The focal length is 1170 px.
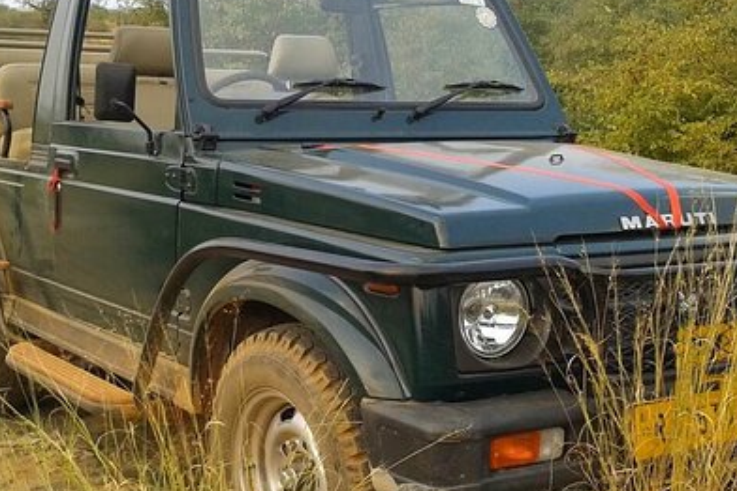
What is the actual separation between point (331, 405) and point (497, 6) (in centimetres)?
240

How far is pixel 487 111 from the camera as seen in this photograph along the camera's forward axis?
4.32 m

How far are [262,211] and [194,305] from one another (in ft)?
1.38

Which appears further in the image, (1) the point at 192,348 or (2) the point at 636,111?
(2) the point at 636,111

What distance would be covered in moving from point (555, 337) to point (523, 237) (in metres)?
0.26

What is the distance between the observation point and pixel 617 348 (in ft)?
9.49

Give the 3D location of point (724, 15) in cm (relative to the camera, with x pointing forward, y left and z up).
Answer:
(1359, -407, 262)

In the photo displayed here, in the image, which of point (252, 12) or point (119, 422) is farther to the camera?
point (119, 422)

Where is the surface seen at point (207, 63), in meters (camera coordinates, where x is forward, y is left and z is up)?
(3.90, 0.53, 0.61)

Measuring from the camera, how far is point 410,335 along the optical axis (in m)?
2.79

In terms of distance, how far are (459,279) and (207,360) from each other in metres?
1.09

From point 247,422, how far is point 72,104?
1.83m

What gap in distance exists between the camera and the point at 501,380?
2.86m

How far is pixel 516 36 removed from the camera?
4.71m

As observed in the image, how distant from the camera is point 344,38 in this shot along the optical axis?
168 inches

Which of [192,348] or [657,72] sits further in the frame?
[657,72]

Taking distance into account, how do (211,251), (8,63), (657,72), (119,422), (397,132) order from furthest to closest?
(657,72), (8,63), (119,422), (397,132), (211,251)

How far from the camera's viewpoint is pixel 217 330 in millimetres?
3492

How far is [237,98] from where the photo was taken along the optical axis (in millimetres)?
3876

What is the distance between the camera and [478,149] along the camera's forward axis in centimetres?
392

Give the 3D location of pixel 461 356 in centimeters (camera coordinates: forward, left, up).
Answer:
(281, -22, -27)

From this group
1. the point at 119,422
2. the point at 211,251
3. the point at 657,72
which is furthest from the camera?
the point at 657,72

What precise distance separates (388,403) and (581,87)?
12.5 metres
